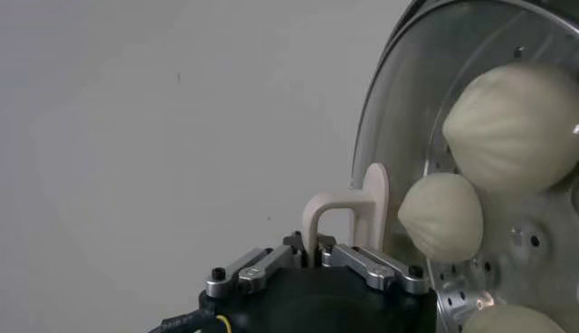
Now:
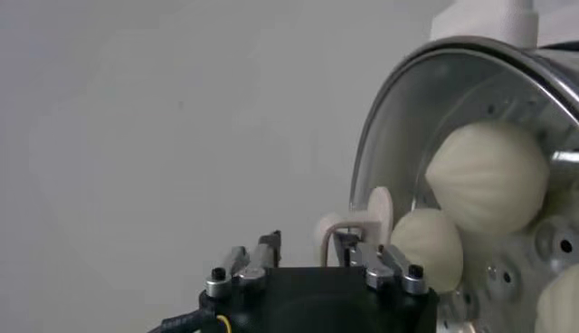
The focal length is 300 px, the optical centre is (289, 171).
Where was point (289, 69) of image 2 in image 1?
[290, 36]
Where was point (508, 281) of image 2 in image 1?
[536, 245]
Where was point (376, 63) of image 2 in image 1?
[383, 28]
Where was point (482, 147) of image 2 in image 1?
[509, 93]
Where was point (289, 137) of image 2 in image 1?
[291, 110]
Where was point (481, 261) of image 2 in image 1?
[503, 228]
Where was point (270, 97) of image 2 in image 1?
[271, 67]
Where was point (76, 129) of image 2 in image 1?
[70, 107]
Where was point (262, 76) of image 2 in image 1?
[262, 45]
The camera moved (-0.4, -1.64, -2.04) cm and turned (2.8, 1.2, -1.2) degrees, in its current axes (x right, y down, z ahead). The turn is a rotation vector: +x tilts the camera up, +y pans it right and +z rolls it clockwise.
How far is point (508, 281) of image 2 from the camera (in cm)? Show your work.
Same point in image 1: (536, 245)
Lens distortion: small
With the camera's turn undone = (536, 245) rotated by (-2.8, -1.2, 1.2) degrees = (527, 264)
Disparity in x = 527 - 508 = 19 px
Pixels from centre = 527 - 289 = 238 px
Depth = (focal length * move right - pixels from centre * move ahead) / disparity = (300 * (-0.4) - 238 * (-2.04)) / 19 = (-120 - (-485.52)) / 19 = 365.52 / 19 = 19.2 cm
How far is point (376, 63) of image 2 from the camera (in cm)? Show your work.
Same point in image 1: (383, 28)
Lens distortion: small
With the camera's turn undone = (383, 28) rotated by (-2.8, -1.2, 1.2) degrees = (377, 48)
Disparity in y = 48 - 63 = -15 px
Pixels from centre = 48 - 171 = -123 px
Depth = (focal length * move down - pixels from centre * move ahead) / disparity = (300 * (-1.64) - (-123) * (-2.04)) / (-15) = (-492 - 250.92) / (-15) = -742.92 / (-15) = 49.5 cm
